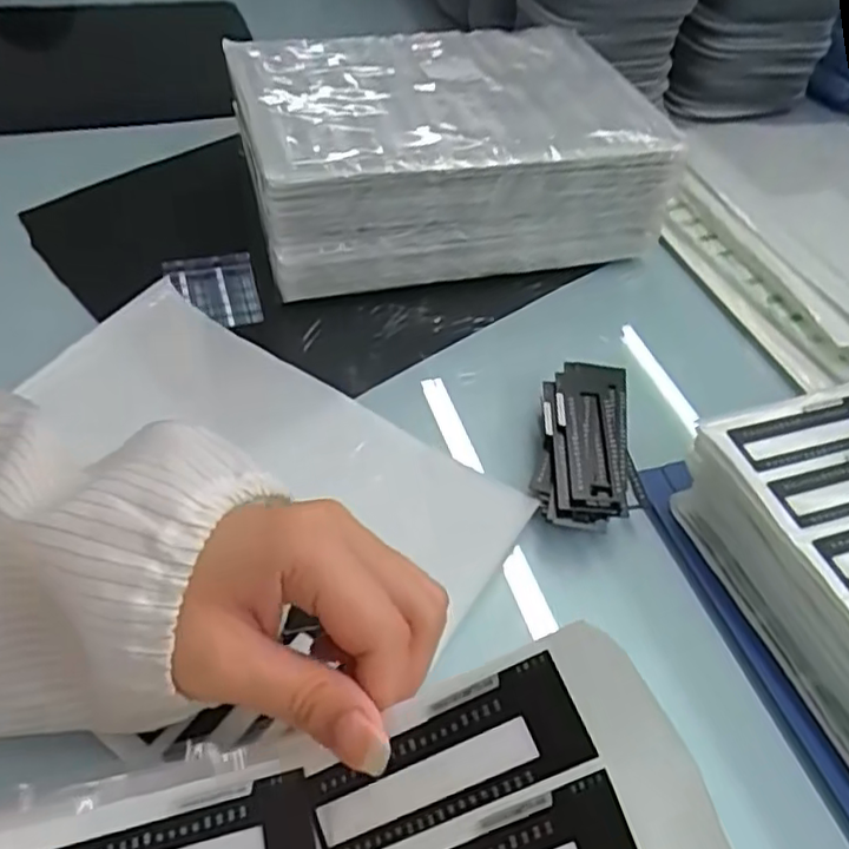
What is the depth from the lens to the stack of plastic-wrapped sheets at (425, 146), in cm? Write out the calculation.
Edge pixels: (253, 187), (682, 134)
True size across the line of sight ≈ 30.8 cm
Size in the image = √((682 − 253)² + (187 − 134)²) = 432 px
Focal length ≈ 740 px
Distance from the camera = focal length × true size ÷ size in the image = 740 × 30.8 ÷ 432 = 52.8 cm
